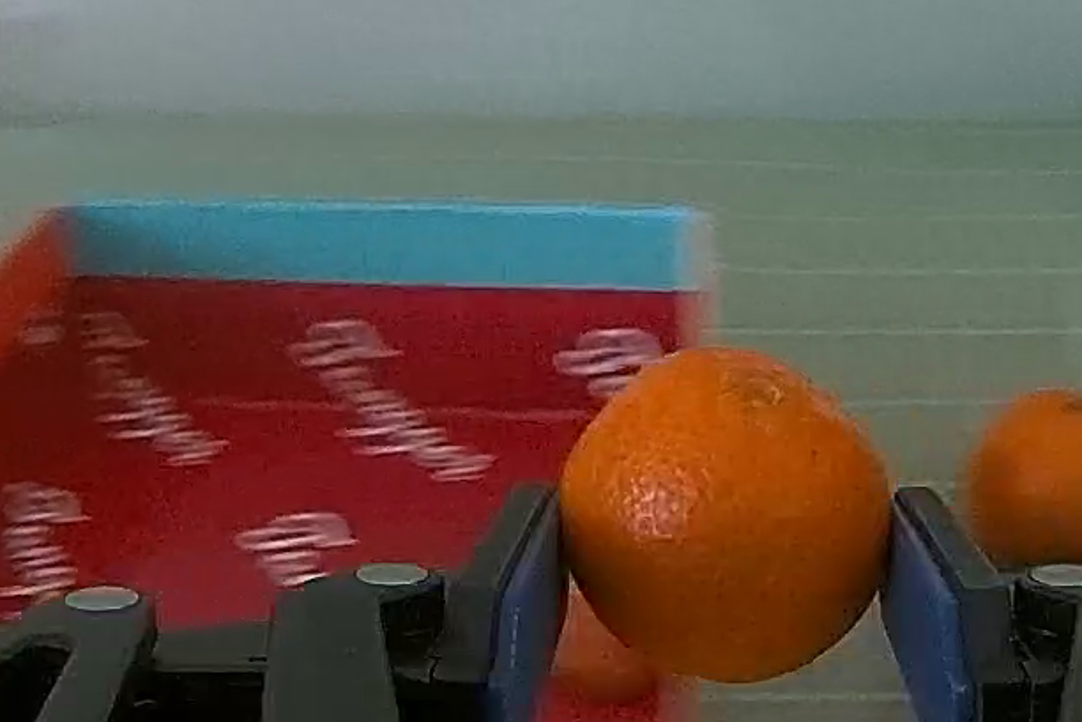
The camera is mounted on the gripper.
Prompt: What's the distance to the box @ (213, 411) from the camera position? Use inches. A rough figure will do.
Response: 13 in

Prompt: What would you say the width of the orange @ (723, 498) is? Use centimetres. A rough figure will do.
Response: 3 cm

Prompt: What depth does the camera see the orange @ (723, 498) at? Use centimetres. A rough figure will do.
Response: 13 cm

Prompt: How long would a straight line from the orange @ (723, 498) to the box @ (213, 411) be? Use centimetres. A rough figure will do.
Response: 24 cm

